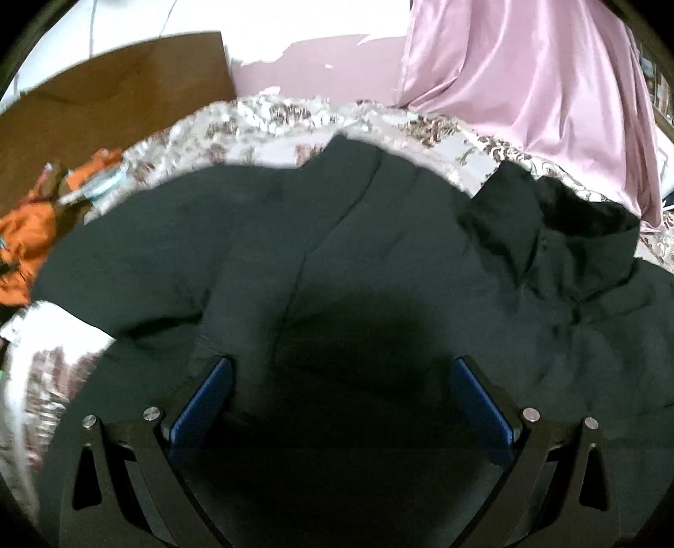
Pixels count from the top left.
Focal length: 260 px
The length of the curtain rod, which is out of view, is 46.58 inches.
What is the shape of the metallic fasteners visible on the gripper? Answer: Small and round
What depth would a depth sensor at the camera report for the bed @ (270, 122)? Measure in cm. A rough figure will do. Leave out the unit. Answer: 68
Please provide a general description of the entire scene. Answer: A dark garment with a raised collar is spread out over a patterned, light-coloured fabric surface, with the two jaws of a gripper in front of it. Orange fabric lies at the left, near a brown panel. Pink fabric hangs in the background at the upper right.
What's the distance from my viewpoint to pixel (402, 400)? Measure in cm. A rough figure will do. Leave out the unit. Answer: 11
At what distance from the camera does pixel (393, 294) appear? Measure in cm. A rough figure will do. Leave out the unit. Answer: 15
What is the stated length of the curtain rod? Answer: The stated length of the curtain rod is 46.58 inches.
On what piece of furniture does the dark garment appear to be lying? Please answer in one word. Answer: Bed
